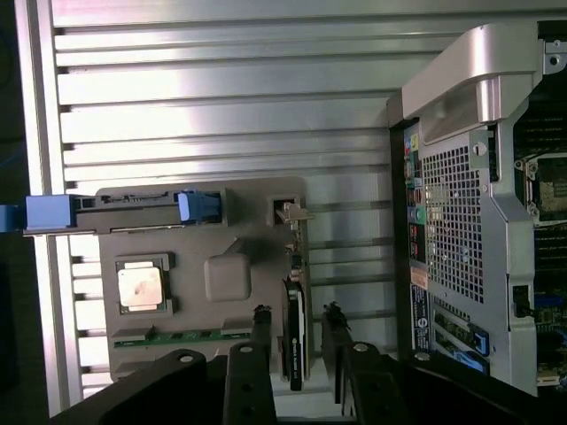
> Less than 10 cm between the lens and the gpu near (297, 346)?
Nope.
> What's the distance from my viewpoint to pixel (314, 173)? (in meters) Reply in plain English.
Seen from the camera, pixel (314, 173) lies at a depth of 0.372 m.
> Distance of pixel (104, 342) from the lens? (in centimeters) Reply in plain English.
The distance between the lens and pixel (104, 342) is 37.2 cm.
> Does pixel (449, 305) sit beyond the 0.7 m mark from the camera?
Nope.
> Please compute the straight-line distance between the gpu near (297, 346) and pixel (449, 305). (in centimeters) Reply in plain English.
The 3D distance between the gpu near (297, 346) and pixel (449, 305) comes to 13.7 cm.
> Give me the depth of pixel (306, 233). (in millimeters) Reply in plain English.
Pixel (306, 233) sits 366 mm from the camera.
